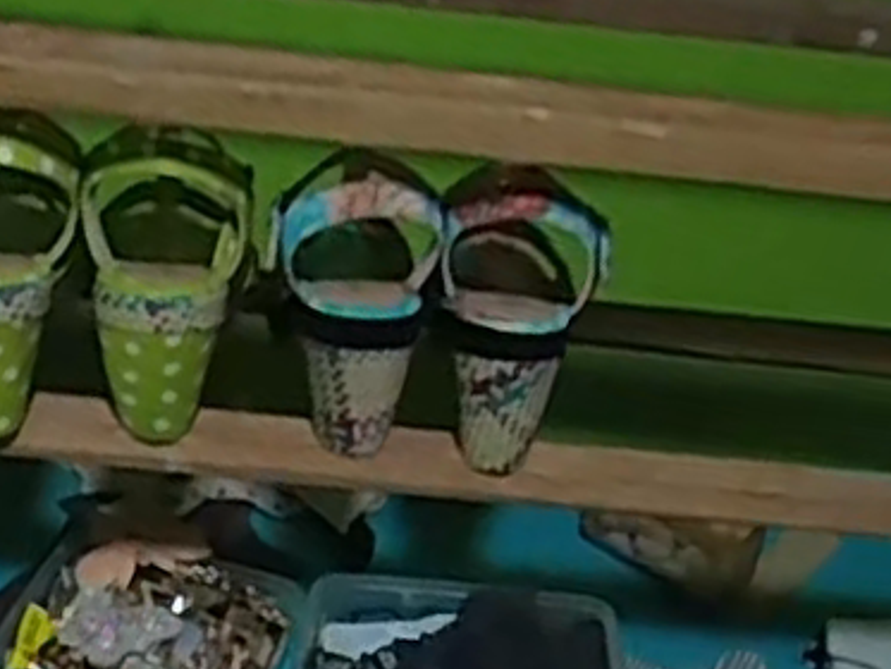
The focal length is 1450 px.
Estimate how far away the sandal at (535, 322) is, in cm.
69.7
